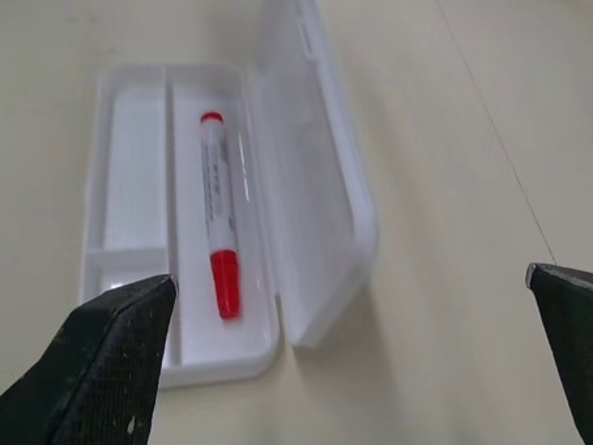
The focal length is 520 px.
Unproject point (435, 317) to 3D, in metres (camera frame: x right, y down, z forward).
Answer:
(0.075, 0.051, 0.272)

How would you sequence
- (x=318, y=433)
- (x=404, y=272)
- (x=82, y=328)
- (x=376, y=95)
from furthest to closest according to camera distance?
(x=376, y=95)
(x=404, y=272)
(x=318, y=433)
(x=82, y=328)

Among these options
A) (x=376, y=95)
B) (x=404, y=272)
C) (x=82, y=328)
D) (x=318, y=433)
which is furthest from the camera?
(x=376, y=95)

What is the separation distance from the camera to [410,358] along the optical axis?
0.257 m

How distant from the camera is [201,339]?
24.4 centimetres

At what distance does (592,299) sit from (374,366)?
0.184 m

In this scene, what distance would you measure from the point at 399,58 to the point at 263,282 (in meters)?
0.225

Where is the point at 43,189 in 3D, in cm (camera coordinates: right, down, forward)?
(-13.9, -1.8, 28.3)

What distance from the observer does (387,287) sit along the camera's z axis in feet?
0.907

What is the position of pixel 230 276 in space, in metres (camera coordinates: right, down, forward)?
(-0.032, 0.027, 0.252)

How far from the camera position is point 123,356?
2.90 inches

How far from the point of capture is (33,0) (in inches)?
14.88

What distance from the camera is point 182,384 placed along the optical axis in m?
0.235

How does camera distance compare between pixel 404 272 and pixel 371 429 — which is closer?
pixel 371 429

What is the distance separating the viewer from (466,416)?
24.4cm

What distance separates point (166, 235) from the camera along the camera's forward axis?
10.85 inches

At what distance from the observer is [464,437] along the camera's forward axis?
0.783 ft

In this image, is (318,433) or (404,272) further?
(404,272)

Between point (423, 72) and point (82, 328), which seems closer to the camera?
point (82, 328)

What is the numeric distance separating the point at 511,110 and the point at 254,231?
0.743 ft

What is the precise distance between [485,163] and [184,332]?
226mm

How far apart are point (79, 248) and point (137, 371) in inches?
8.14

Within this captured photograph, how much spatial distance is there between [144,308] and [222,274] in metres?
0.169
